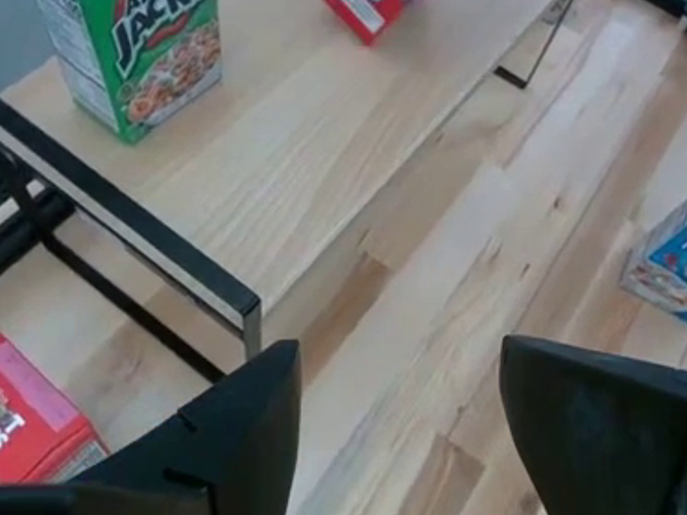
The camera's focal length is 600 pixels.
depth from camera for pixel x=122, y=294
around 433 mm
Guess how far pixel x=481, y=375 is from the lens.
around 445 mm
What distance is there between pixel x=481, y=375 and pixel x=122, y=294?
around 270 mm
